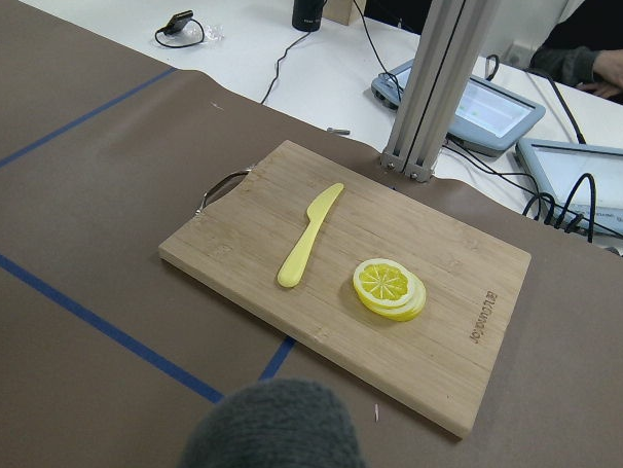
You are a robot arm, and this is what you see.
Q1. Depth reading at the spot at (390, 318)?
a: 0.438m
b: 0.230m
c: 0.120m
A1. a: 0.438m

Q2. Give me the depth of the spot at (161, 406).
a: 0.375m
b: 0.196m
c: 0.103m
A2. a: 0.375m

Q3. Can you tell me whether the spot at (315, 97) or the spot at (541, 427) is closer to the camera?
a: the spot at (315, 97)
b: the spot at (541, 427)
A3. b: the spot at (541, 427)

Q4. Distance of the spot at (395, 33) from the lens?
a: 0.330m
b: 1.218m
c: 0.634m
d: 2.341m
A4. b: 1.218m

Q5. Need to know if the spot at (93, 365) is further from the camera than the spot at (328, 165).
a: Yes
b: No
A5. b: No

